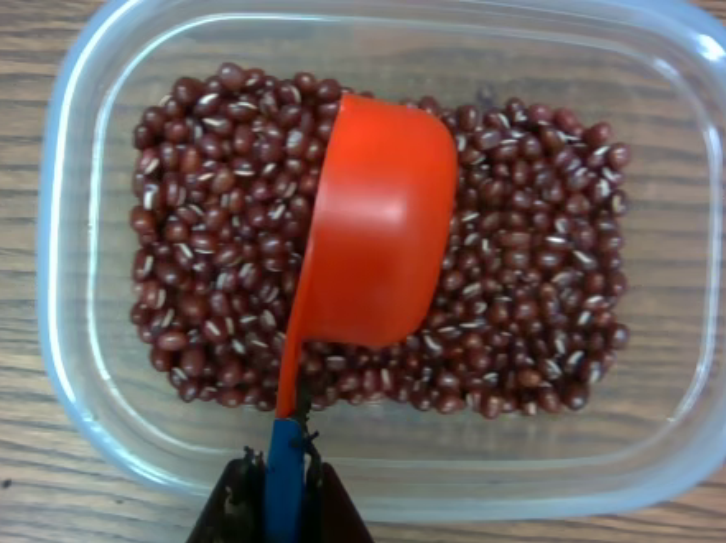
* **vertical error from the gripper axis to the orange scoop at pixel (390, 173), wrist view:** up 4.7 cm
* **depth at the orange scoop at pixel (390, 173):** 11.4 cm
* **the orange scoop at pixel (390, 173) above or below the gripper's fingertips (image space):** above
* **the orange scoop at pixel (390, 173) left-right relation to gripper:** right
